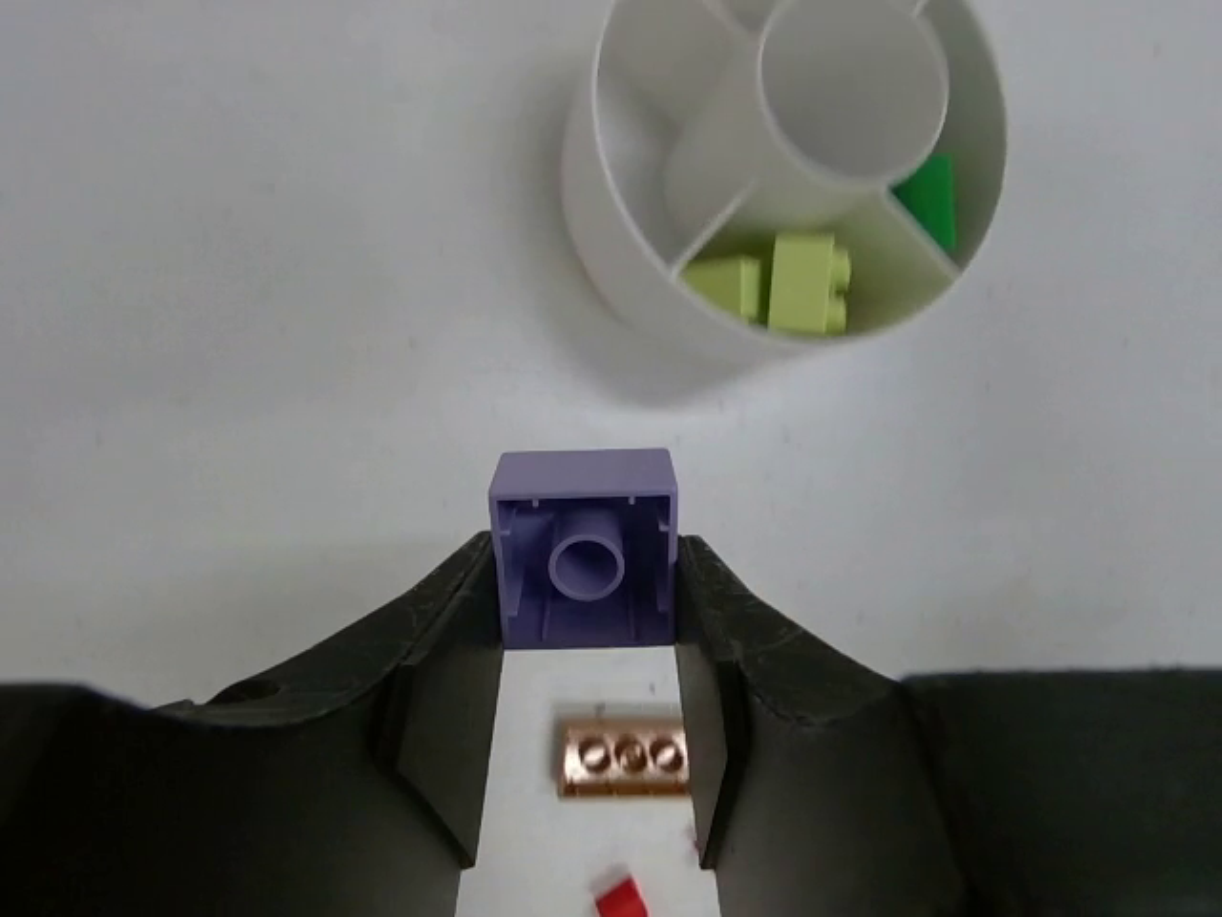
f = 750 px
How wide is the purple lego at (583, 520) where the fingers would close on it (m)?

Just about 0.031 metres.

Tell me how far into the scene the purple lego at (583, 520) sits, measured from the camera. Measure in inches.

Somewhere near 5.0 inches.

